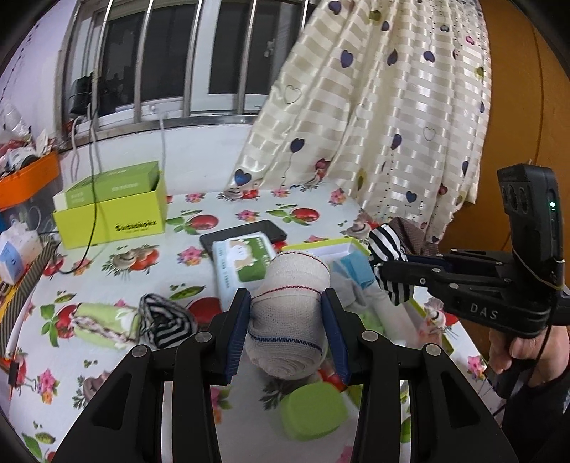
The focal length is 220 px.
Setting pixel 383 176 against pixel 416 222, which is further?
pixel 416 222

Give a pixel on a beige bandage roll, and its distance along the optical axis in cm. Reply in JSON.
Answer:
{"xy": [290, 310], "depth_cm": 10.9}

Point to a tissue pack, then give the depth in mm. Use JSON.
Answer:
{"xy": [246, 264], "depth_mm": 268}

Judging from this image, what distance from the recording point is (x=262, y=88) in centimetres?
53.9

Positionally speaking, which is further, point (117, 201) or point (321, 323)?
point (117, 201)

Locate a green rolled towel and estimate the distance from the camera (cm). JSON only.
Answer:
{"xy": [103, 321], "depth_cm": 18.9}

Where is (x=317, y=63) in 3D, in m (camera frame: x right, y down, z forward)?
(0.087, -0.445, 0.418)

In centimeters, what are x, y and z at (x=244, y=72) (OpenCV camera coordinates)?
(-9.8, -42.4, 43.3)

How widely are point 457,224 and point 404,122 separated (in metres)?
0.531

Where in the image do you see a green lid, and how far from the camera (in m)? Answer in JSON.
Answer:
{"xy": [314, 410], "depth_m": 0.136}

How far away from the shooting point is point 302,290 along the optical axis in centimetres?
11.9

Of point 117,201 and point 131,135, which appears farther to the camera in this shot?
point 131,135

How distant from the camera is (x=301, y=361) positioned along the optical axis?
0.101 meters

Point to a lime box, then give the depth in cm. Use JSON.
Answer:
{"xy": [114, 217], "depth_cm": 34.1}

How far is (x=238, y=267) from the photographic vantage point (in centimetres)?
26.2

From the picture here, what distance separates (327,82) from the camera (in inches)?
16.36

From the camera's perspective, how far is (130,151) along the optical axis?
0.440m

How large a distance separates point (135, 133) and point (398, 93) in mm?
720

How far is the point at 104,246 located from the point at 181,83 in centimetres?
49.2

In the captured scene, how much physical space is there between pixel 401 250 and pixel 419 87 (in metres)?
0.699

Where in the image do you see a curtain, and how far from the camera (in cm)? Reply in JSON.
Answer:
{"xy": [374, 107], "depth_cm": 53.8}

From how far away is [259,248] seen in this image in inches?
11.63

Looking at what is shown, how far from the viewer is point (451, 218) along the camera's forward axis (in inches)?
29.23
